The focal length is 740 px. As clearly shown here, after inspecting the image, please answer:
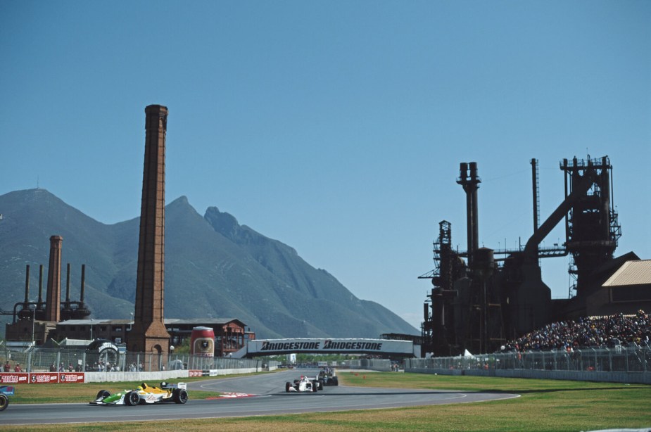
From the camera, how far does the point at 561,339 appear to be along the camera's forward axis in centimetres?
6594

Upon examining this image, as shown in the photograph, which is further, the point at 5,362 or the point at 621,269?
the point at 621,269

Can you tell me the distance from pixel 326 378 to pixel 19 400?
2547cm

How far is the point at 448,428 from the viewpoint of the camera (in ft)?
68.6

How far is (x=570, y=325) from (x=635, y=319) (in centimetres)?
1320

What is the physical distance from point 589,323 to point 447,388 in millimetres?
25689

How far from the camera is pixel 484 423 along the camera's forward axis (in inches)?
876

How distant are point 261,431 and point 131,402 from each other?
496 inches

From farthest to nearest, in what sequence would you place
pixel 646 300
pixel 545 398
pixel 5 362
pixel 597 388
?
pixel 646 300 > pixel 5 362 > pixel 597 388 > pixel 545 398

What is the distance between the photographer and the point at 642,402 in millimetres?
28516

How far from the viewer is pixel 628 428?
1919cm

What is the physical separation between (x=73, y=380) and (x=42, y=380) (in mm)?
3094

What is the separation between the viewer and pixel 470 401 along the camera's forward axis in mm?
32625

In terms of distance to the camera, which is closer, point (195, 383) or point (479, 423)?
point (479, 423)

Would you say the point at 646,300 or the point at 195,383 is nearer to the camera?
the point at 195,383

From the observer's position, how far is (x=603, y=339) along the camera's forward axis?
5862cm

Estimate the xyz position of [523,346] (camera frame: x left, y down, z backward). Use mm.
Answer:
(-19687, 12950, -73500)

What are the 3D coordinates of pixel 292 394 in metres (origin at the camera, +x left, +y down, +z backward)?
(1.88, 10.14, -42.12)

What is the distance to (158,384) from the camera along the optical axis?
187 ft

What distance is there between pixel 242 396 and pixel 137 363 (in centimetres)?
2536

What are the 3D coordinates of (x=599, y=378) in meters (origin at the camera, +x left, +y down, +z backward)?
(-17.85, 10.62, -48.31)

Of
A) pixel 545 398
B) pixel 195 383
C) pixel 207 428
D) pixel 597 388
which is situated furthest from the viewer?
pixel 195 383

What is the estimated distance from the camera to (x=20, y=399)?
115ft
